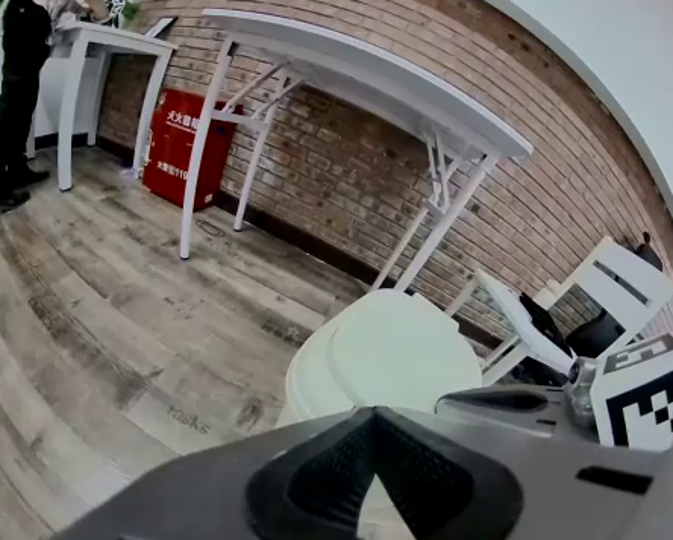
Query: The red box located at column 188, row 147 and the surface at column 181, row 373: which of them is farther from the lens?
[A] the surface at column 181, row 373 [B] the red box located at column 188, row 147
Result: B
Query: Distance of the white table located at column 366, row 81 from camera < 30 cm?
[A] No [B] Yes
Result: A
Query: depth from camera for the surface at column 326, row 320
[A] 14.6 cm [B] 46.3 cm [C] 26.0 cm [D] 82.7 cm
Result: D
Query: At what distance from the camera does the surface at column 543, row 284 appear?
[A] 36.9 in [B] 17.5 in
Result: A
